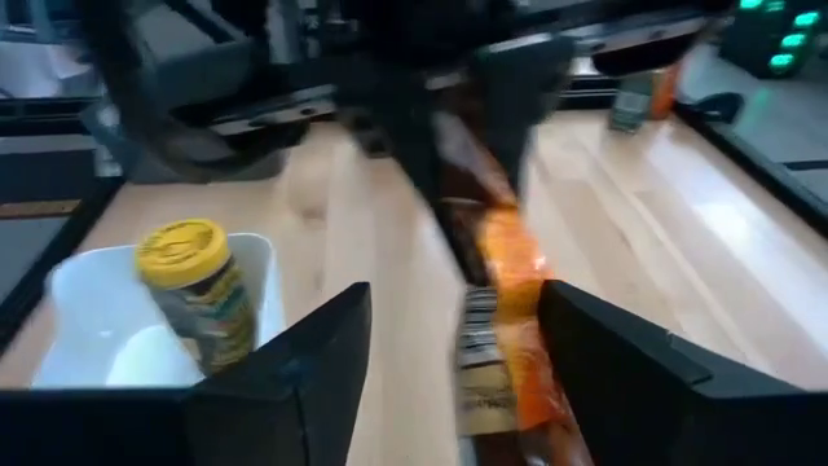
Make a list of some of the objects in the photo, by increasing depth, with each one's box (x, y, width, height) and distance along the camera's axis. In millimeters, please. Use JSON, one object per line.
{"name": "jar with yellow lid", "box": [136, 219, 120, 156], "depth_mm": 229}
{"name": "white plastic container", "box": [32, 233, 253, 155], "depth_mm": 306}
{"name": "black device with green lights", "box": [719, 0, 106, 79], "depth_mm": 2475}

